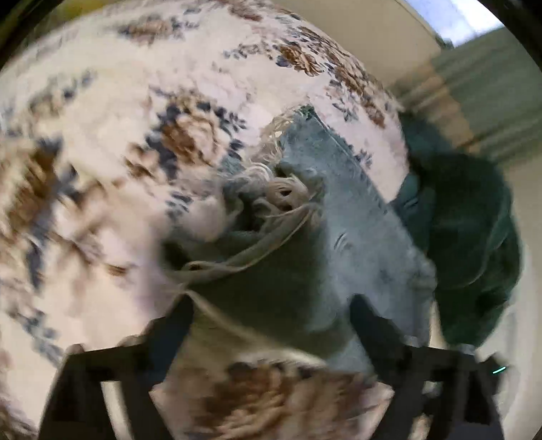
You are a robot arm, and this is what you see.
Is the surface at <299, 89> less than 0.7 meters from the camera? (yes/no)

yes

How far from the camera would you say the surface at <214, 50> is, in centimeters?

36.9 centimeters

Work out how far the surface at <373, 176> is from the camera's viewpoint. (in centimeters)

51.0 centimeters

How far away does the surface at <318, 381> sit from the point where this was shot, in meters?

0.268 meters

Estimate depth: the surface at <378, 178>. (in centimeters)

52.1 centimeters

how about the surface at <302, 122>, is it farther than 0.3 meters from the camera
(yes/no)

no

